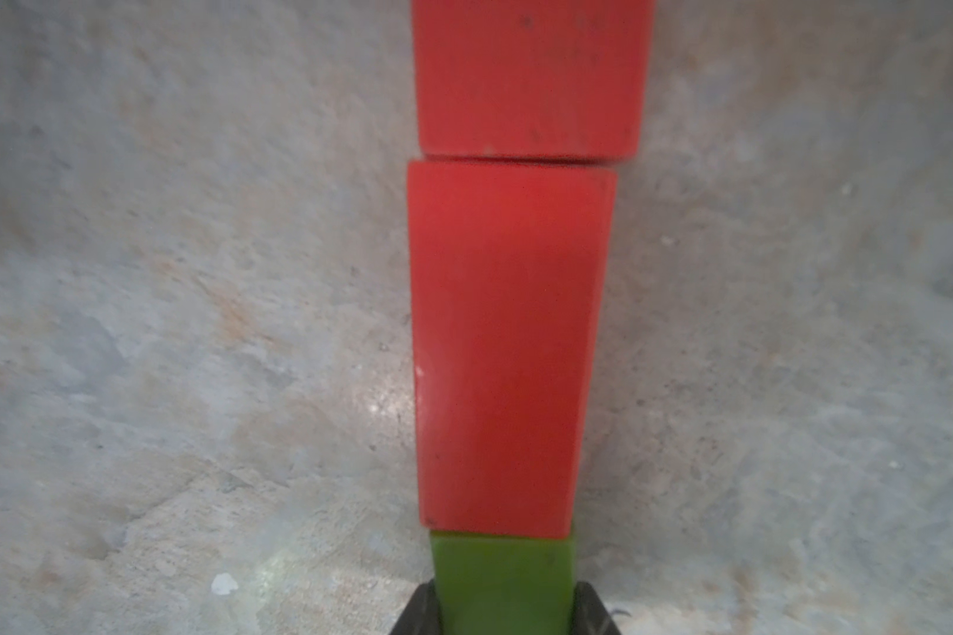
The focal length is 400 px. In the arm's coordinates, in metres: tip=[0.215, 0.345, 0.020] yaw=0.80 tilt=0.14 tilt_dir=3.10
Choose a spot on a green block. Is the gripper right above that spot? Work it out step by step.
Green block: pixel (502, 579)
Where the gripper would land: (506, 596)
Offset right in the image ≈ 0.000 m
Offset up in the image ≈ 0.015 m
Image right, in the arm's axes = (cos(yaw), sin(yaw)) = (cos(0.80), sin(0.80)) = (0.697, 0.717)
Image up, in the arm's axes = (-sin(yaw), cos(yaw)) = (-0.717, 0.697)
Move = offset right * image right + offset up * image up = 0.000 * (0.697, 0.717) + 0.015 * (-0.717, 0.697) = (-0.011, 0.010) m
Goal = tip + move = (0.215, 0.345) + (-0.011, 0.010) = (0.204, 0.355) m
Distance to move = sqrt((-0.011)^2 + 0.010^2) = 0.015 m
Lined up (within 0.02 m)? 0.015 < 0.02, so yes
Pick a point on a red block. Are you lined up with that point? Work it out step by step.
Red block: pixel (506, 444)
Where the gripper would land: (506, 596)
Offset right in the image ≈ 0.000 m
Offset up in the image ≈ 0.045 m
Image right, in the arm's axes = (cos(yaw), sin(yaw)) = (cos(0.80), sin(0.80)) = (0.697, 0.717)
Image up, in the arm's axes = (-sin(yaw), cos(yaw)) = (-0.717, 0.697)
Move = offset right * image right + offset up * image up = 0.000 * (0.697, 0.717) + 0.045 * (-0.717, 0.697) = (-0.032, 0.031) m
Goal = tip + move = (0.215, 0.345) + (-0.032, 0.031) = (0.183, 0.376) m
Distance to move = sqrt((-0.032)^2 + 0.031^2) = 0.045 m
Lined up (within 0.02 m)? 0.045 >= 0.02, so no
